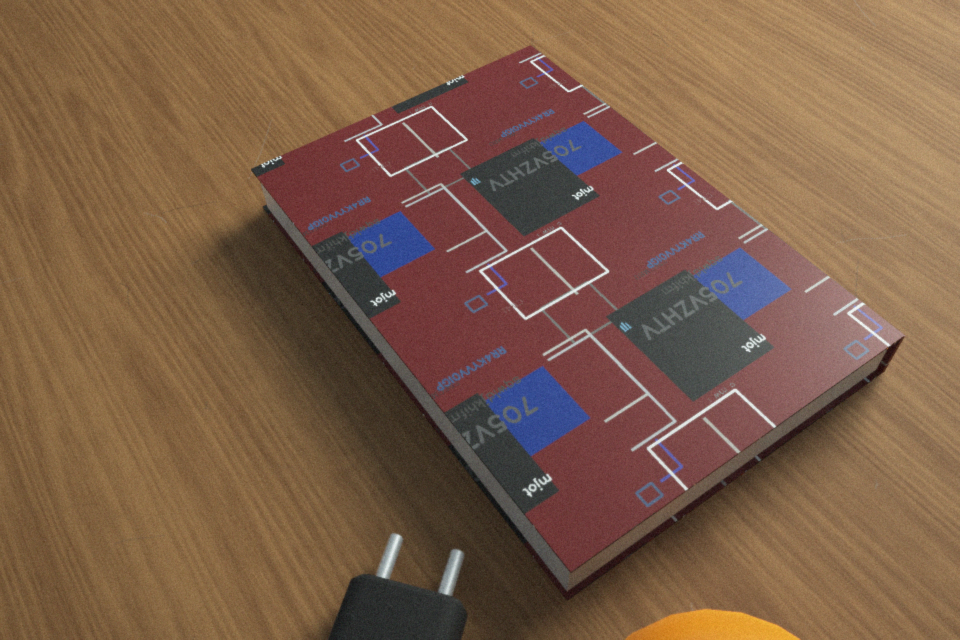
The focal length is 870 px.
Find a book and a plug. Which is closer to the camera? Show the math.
Book: pixel (570, 305), depth ≈ 29.4 cm
Plug: pixel (400, 604), depth ≈ 23.8 cm
Compare the depths: 23.8 < 29.4
Closer: plug
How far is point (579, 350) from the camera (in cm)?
28.2
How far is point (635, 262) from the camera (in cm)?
30.5
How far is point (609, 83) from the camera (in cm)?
40.4
